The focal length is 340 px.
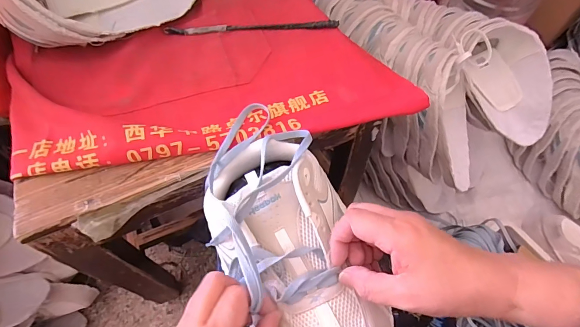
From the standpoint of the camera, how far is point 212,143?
0.357m

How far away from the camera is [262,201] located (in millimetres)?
313

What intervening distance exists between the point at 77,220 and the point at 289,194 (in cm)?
21.4

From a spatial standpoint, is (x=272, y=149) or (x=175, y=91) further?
(x=175, y=91)

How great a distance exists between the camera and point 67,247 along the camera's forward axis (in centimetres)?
36.6

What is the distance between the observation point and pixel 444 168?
1.931ft

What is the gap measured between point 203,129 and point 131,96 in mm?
98

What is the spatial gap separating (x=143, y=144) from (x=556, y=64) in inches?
39.68

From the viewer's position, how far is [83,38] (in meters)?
0.396

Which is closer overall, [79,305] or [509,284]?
[509,284]

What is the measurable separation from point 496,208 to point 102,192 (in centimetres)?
81.7

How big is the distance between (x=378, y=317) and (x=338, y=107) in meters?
0.227

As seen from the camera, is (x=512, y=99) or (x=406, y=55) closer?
(x=406, y=55)

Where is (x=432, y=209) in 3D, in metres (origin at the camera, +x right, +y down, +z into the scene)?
(0.332, 0.107, 0.783)

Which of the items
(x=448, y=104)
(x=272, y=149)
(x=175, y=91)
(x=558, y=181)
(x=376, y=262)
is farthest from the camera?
(x=558, y=181)

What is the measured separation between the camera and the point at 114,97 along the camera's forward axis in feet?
1.276

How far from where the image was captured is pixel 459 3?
861 mm

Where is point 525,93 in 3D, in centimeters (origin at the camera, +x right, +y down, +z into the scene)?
(46.1, -13.7, 65.9)

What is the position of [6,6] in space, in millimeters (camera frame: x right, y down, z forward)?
(-305, -169, 363)

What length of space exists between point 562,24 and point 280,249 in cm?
107.5

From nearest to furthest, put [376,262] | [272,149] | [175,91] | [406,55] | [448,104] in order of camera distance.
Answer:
1. [376,262]
2. [272,149]
3. [175,91]
4. [406,55]
5. [448,104]

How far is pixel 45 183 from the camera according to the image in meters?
0.351

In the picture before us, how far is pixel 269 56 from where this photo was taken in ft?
1.417
